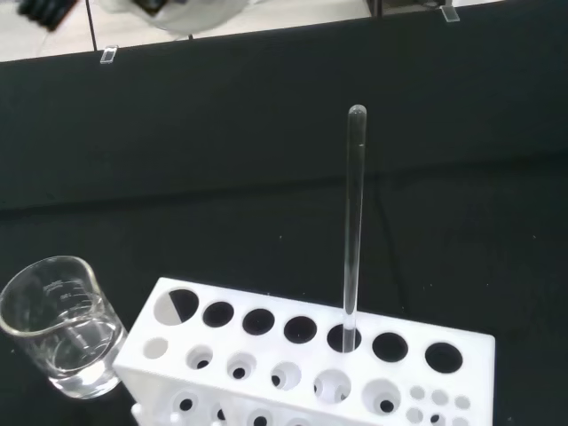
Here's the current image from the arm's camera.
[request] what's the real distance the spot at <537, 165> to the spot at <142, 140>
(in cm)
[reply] 43.9
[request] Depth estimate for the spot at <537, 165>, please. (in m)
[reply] 0.555
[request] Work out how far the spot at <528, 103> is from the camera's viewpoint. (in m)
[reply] 0.627
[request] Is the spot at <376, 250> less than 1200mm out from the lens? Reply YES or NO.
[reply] YES
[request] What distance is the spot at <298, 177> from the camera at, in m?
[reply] 0.578
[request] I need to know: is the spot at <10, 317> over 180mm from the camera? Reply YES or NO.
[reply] YES
